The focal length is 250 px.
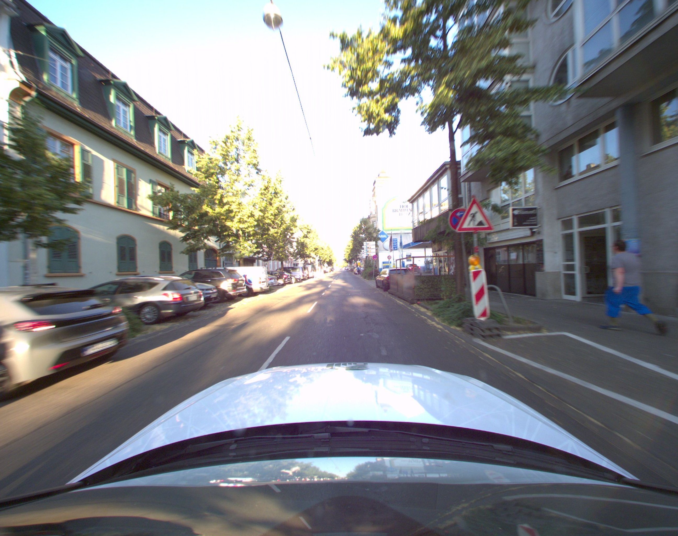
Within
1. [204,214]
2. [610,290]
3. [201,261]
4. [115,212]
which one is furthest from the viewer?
[201,261]

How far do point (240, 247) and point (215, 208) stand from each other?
10.7 feet

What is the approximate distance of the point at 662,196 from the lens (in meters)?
6.24

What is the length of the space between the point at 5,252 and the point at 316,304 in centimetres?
1151

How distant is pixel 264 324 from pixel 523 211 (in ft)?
32.5

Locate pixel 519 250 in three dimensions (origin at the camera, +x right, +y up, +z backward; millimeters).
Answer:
(7759, 712, -11211)

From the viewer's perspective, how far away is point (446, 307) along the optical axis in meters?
7.05

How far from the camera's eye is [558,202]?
9.24 m

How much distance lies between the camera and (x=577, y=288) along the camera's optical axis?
340 inches

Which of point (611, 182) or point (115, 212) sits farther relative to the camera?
point (115, 212)

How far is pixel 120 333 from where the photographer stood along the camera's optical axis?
450 centimetres

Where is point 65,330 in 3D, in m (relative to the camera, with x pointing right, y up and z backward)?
(-4.06, -0.91, -3.70)

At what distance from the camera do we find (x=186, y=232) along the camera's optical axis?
16440 mm

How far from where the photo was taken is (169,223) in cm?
1811

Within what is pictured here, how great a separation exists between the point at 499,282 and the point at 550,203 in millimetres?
4200

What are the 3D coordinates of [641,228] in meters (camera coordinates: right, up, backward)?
(7.86, 1.00, -6.70)

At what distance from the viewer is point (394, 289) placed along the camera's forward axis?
13.7 metres

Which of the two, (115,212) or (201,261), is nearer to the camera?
(115,212)

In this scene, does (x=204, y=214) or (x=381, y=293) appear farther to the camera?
(x=204, y=214)

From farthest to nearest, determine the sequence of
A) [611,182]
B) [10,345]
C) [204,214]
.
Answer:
[204,214] → [611,182] → [10,345]

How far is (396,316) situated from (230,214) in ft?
47.0

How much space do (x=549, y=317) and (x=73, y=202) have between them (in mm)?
12891

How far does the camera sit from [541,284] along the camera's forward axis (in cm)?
949
